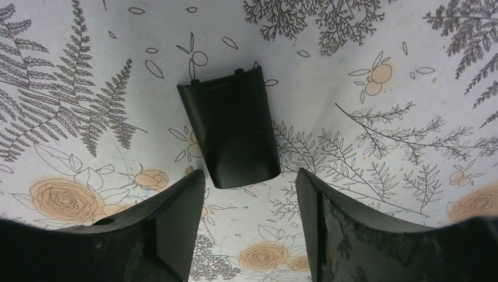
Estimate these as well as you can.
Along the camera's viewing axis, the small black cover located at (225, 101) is 12cm out.
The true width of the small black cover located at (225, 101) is 4cm.
